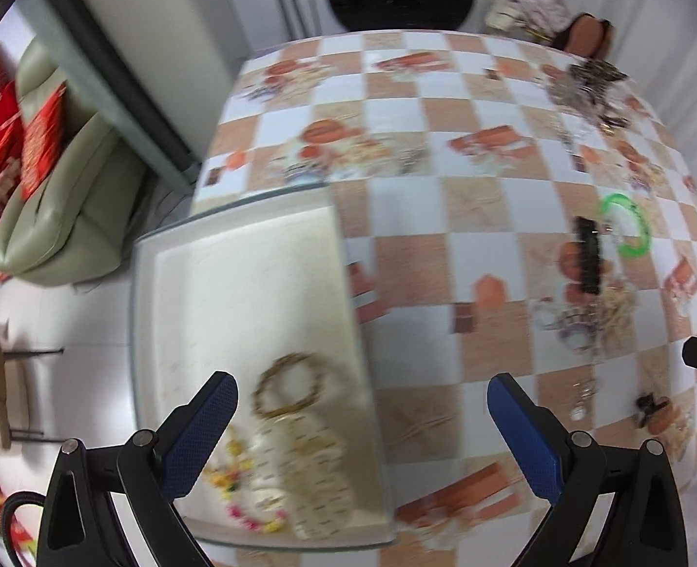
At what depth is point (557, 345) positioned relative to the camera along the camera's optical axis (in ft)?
0.680

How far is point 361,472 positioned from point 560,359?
0.188 m

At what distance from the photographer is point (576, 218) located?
238 millimetres

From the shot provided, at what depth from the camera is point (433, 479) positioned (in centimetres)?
19.1

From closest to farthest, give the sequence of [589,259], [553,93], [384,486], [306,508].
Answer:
[306,508] < [384,486] < [589,259] < [553,93]

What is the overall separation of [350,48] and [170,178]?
0.848 meters

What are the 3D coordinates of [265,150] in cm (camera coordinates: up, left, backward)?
(15.0, 9.5, -30.9)

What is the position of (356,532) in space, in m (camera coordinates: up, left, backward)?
(-0.192, -0.003, -0.174)

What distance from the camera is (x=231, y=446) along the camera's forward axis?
0.207m

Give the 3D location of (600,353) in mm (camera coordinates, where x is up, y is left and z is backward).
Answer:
(-63, -228, -197)

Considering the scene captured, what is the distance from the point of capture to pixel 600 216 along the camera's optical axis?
0.771 feet

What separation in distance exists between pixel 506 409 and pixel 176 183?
1.174 m

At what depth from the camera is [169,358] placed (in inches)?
9.59

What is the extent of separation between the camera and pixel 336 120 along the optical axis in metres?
0.310

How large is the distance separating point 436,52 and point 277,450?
0.506 m

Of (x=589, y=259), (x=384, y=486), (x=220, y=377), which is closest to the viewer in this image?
(x=220, y=377)

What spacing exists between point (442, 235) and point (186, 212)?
1.049 meters

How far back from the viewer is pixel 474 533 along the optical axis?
16.7 centimetres

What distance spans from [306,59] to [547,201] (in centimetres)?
38.2

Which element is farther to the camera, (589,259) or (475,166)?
(475,166)

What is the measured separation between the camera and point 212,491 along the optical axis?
199 mm

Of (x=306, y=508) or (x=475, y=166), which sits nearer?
(x=306, y=508)

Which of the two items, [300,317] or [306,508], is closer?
[306,508]
